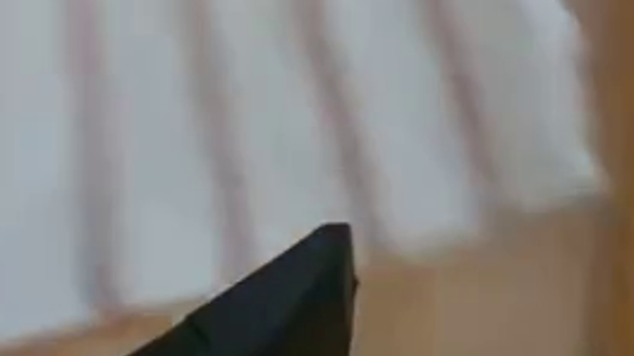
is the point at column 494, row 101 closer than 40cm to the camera yes
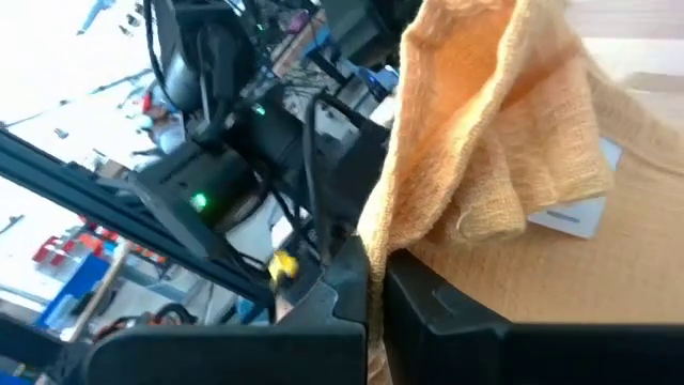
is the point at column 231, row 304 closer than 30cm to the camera no
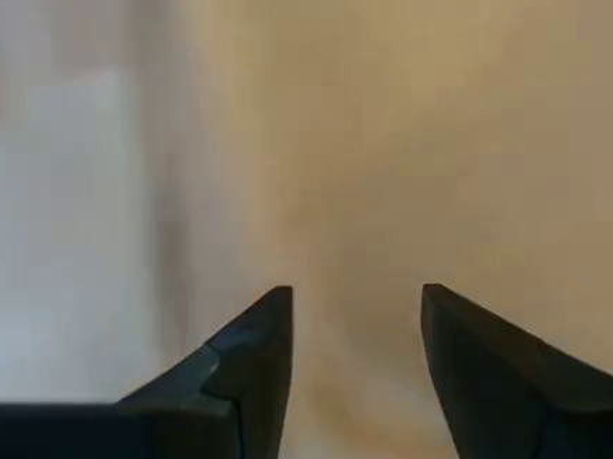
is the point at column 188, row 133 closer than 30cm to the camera yes
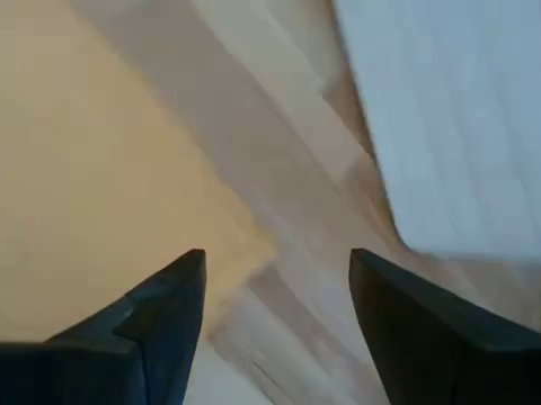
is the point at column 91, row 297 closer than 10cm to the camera no
